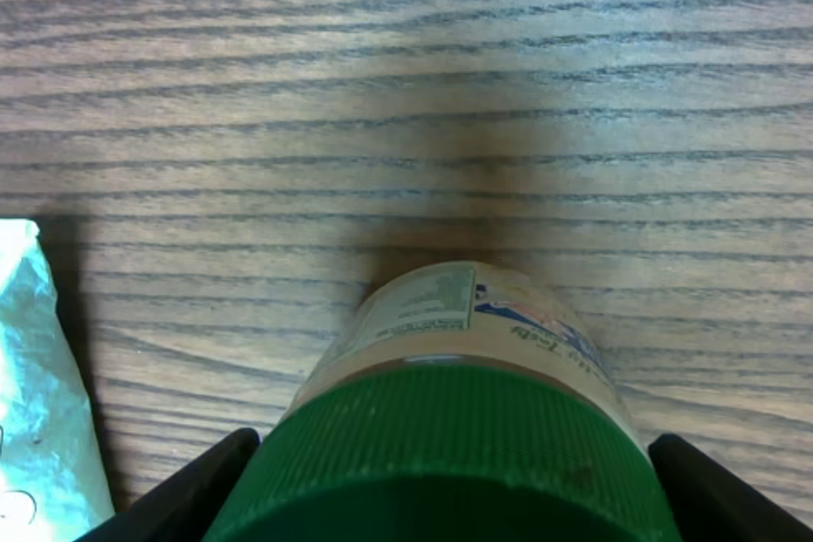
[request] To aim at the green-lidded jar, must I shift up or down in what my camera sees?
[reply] Up
